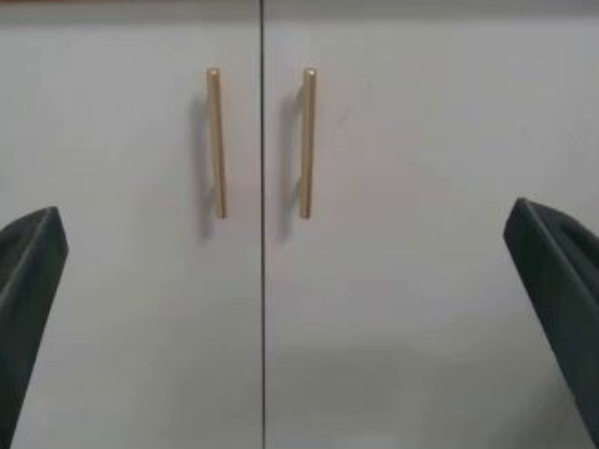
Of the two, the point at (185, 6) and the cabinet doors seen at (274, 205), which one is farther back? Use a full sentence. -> Seen from the camera, of the point at (185, 6) and the cabinet doors seen at (274, 205) the further one is the cabinet doors seen at (274, 205).
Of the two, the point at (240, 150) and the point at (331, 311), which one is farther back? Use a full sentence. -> Seen from the camera, of the point at (240, 150) and the point at (331, 311) the further one is the point at (331, 311).
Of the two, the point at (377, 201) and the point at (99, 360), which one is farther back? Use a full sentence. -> Seen from the camera, of the point at (377, 201) and the point at (99, 360) the further one is the point at (99, 360).
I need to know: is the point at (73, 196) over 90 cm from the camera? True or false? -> false
